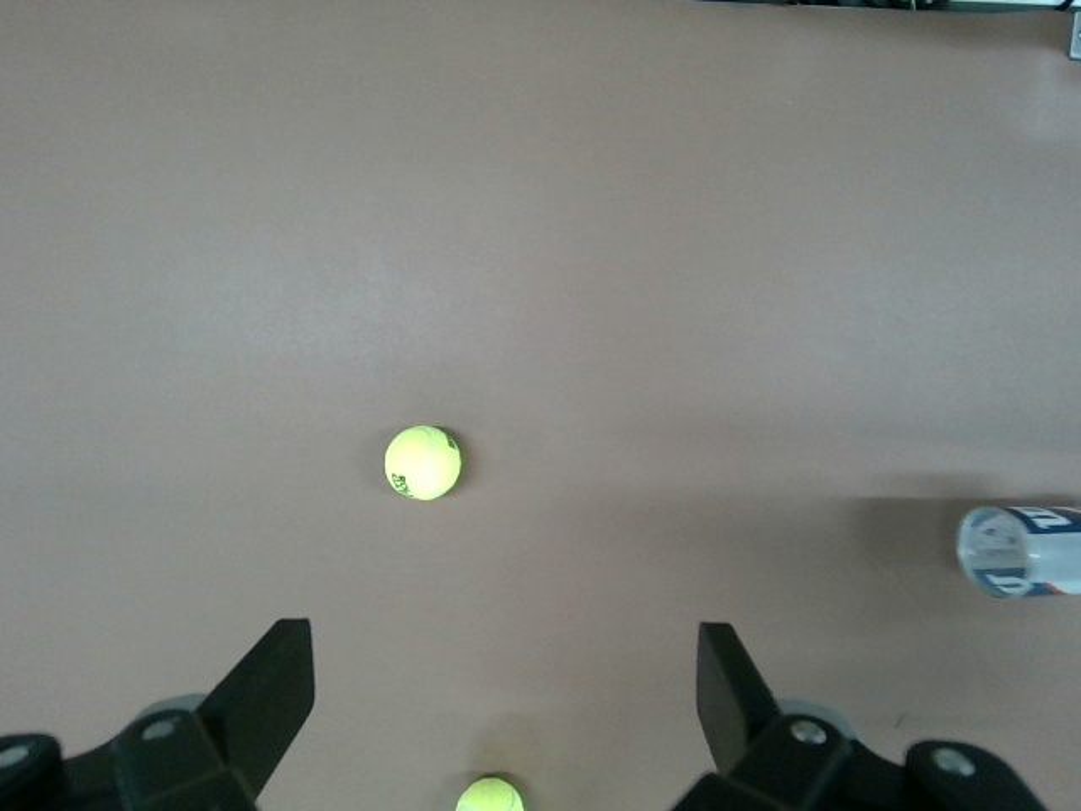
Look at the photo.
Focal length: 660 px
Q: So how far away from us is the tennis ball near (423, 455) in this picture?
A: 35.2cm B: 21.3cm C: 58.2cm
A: C
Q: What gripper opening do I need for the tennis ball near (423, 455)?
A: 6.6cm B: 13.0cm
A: A
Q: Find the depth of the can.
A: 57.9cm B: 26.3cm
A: A
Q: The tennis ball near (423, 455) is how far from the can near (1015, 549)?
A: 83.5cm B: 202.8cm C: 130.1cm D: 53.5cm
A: D
